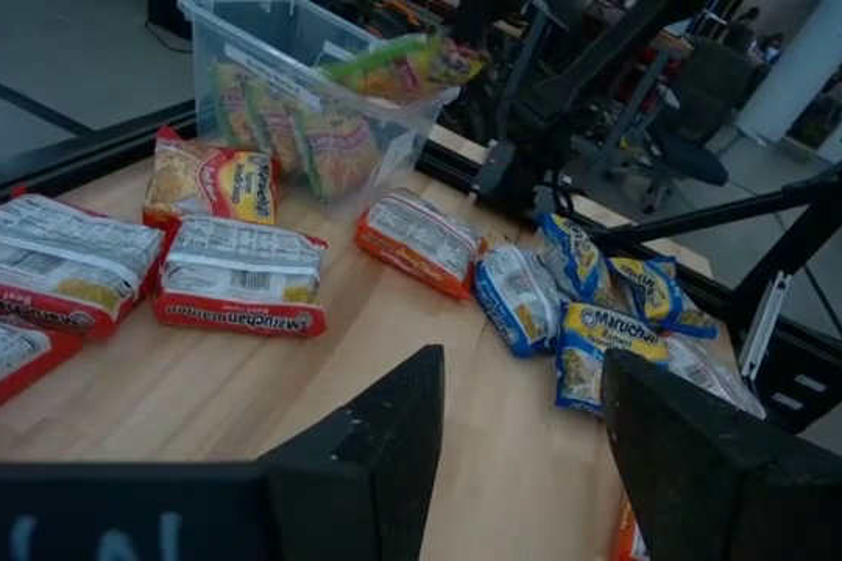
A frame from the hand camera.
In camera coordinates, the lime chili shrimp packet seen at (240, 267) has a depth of 40.9 cm.
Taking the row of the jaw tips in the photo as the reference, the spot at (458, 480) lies below it.
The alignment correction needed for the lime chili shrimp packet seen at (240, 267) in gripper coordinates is 21.0 cm left and 7.0 cm down.
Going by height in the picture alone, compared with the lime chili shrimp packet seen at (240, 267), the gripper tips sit lower.
